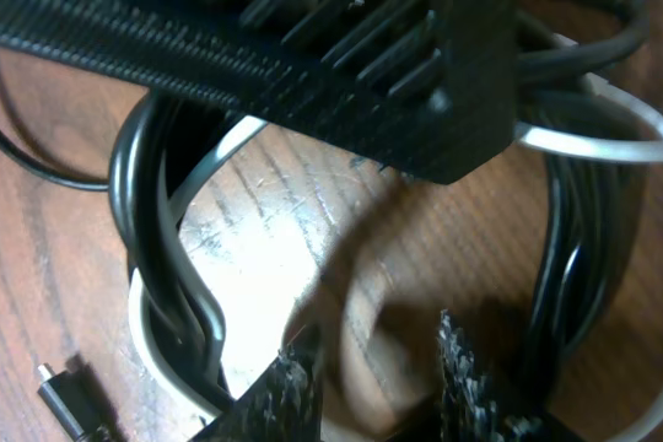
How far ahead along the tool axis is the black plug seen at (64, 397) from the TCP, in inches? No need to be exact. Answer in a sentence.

Along the gripper's pointing direction, the black plug seen at (64, 397) lies ahead of the fingertips by 1 inch.

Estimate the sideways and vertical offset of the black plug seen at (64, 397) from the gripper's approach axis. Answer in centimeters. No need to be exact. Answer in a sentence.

The in-plane displacement from the gripper axis to the black plug seen at (64, 397) amounts to 10 centimeters left and 4 centimeters down.

